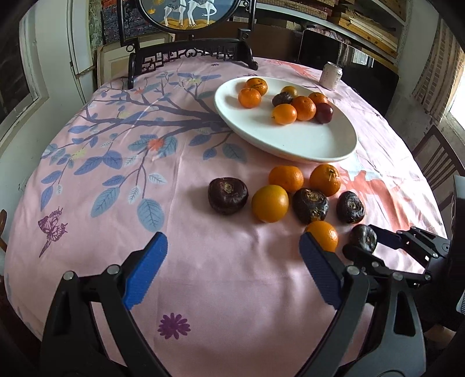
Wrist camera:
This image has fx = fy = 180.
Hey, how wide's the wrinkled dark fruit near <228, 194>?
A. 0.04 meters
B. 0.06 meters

A

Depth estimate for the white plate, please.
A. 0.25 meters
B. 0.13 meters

A

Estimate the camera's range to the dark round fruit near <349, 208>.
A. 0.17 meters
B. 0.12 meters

A

